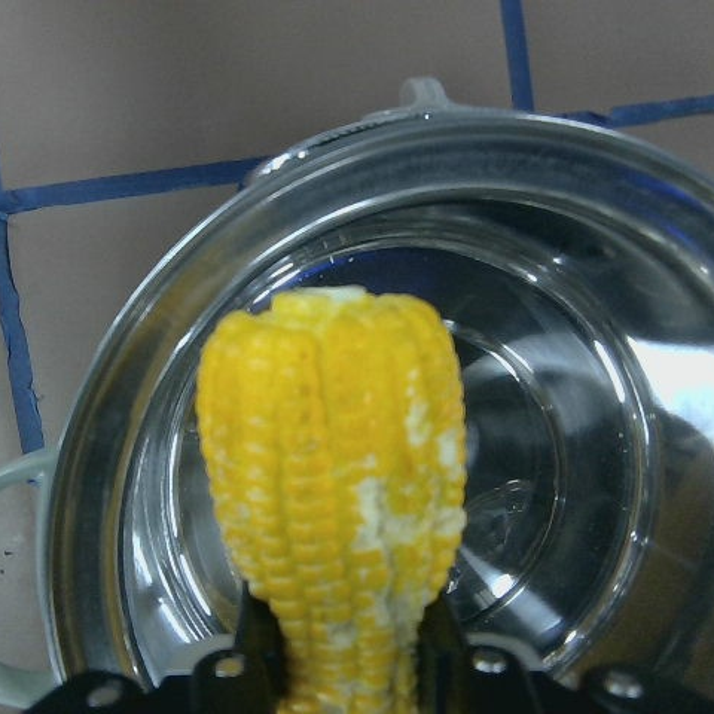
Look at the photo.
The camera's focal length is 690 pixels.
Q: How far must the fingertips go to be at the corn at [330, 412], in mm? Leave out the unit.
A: 64
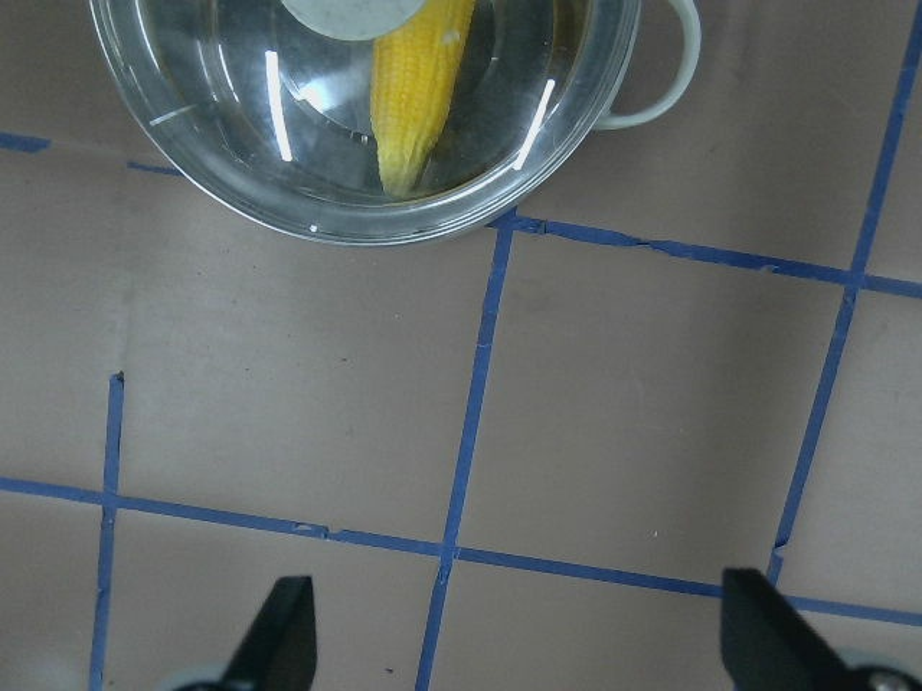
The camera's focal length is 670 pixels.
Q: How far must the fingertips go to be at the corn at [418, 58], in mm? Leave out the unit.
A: 264
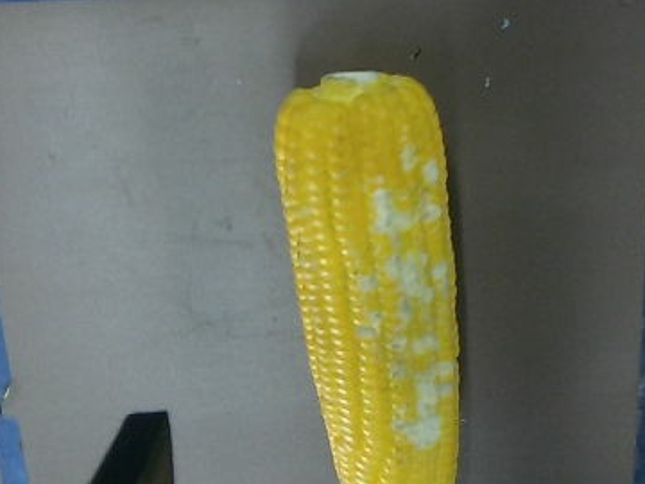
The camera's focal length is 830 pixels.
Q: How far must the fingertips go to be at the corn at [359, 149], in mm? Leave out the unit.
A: 94
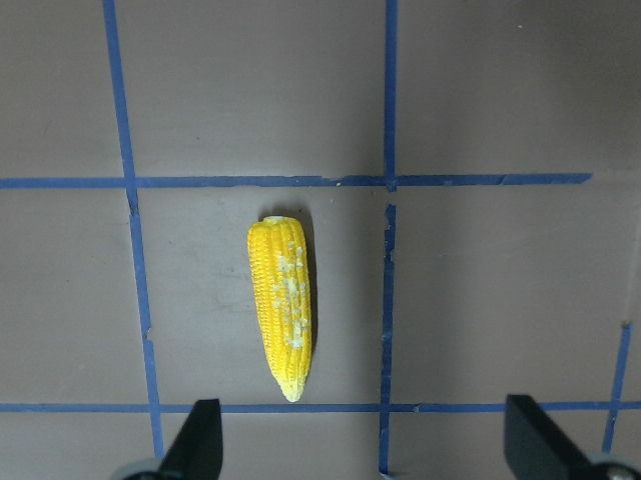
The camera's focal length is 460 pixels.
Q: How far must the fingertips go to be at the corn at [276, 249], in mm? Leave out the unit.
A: 246
